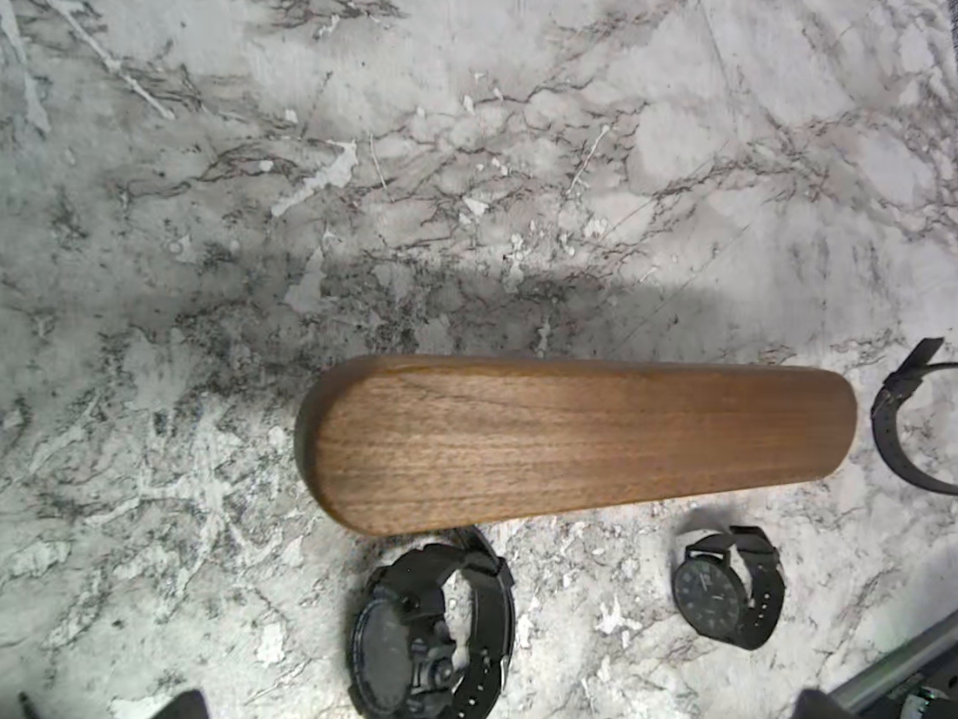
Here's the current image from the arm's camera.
Question: L/R offset to the chunky black watch at (422,705) from the tips? I need it in centimetres.
Answer: 2.2 cm to the left

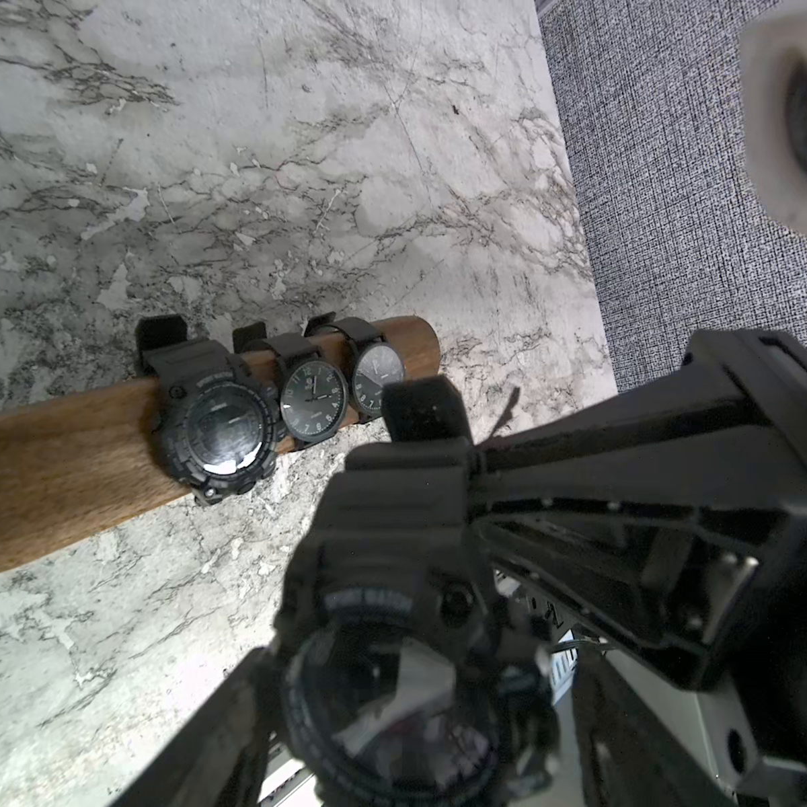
Question: L/R offset to the black watch at (220,432) from the tips? I need it in centimetres.
Answer: 7.9 cm to the left

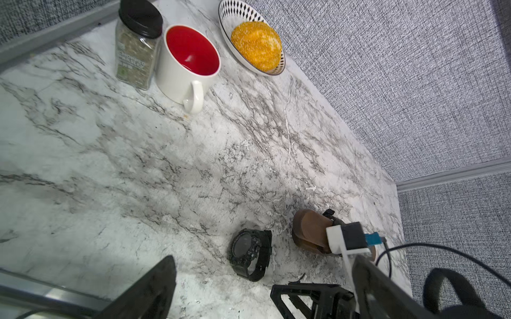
Question: L/R offset to the black watch at (251,244) from the tips? I need it in centimetres.
Answer: 1.4 cm to the left

